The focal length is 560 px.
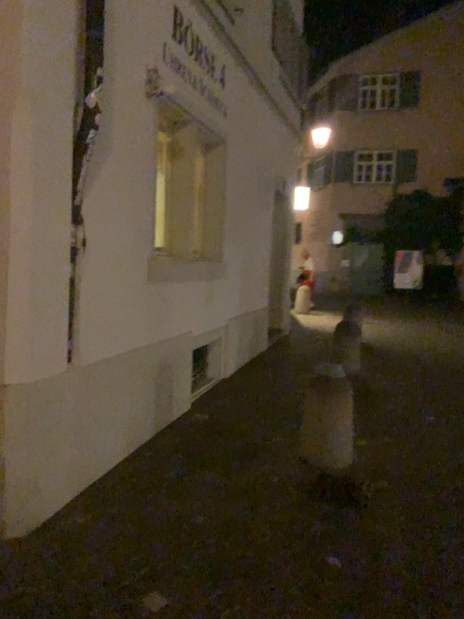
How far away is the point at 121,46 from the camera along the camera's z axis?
11.5 ft

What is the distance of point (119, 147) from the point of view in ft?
11.8

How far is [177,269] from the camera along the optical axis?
475cm

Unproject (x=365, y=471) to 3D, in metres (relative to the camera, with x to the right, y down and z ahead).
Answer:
(0.95, 1.14, 4.04)

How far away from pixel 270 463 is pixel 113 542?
57.9 inches

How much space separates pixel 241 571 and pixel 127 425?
1.56 metres

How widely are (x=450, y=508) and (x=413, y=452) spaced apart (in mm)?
912

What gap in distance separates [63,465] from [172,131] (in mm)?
2944

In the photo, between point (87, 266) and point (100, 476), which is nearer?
point (87, 266)

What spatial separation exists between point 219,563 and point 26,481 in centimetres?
104

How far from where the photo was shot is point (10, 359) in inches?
109

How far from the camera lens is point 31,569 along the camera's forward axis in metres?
2.58

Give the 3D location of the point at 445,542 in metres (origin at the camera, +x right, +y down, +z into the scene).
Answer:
(1.18, 1.28, 3.16)

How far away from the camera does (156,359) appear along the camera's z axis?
174 inches

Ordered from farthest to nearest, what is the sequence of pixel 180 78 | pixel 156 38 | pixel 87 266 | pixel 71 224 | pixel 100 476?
1. pixel 180 78
2. pixel 156 38
3. pixel 100 476
4. pixel 87 266
5. pixel 71 224

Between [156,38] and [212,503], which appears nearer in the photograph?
[212,503]

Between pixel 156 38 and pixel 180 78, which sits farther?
pixel 180 78

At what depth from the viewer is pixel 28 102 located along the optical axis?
268 centimetres

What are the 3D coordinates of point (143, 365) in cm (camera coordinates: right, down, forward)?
(-66, 41, 419)

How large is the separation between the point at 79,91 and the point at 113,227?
868 millimetres

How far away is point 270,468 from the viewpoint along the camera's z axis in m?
3.95

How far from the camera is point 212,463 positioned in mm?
3959

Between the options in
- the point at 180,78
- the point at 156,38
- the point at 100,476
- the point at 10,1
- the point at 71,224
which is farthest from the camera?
the point at 180,78
